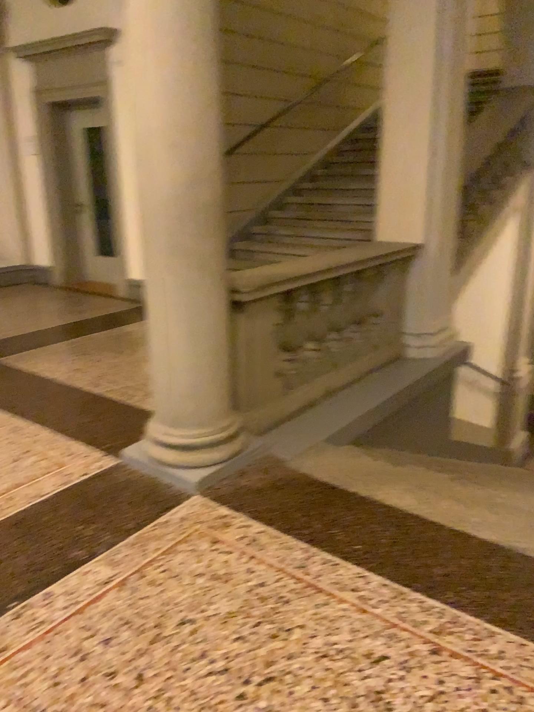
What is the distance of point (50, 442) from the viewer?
327 centimetres

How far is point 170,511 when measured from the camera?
2.58m

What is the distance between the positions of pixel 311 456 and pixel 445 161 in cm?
253

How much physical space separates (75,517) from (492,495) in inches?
73.3

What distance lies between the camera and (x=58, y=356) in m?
4.67

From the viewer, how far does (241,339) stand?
3.06m

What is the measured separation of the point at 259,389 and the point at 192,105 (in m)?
1.49

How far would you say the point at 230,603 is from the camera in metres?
2.05

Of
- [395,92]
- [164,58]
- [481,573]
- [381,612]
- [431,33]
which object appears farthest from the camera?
[395,92]

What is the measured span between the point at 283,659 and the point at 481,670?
59 centimetres

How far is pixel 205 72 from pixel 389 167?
2420 millimetres

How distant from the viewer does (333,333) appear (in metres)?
3.85

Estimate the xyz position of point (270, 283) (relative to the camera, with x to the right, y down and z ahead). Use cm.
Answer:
(2, -34, 313)

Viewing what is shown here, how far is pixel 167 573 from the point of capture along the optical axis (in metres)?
2.20

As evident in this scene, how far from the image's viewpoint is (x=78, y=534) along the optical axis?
244 centimetres

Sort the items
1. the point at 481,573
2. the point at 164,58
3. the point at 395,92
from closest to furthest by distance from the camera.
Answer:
the point at 481,573 → the point at 164,58 → the point at 395,92

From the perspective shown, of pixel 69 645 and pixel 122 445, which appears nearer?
pixel 69 645

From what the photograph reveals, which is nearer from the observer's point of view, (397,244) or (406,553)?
(406,553)

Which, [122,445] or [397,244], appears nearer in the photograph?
[122,445]

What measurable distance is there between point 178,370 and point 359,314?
65.2 inches

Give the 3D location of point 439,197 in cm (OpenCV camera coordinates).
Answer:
(129, -112, 438)

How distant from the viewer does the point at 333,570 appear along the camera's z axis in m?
2.21

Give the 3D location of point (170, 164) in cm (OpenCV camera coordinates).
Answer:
(-41, -78, 251)
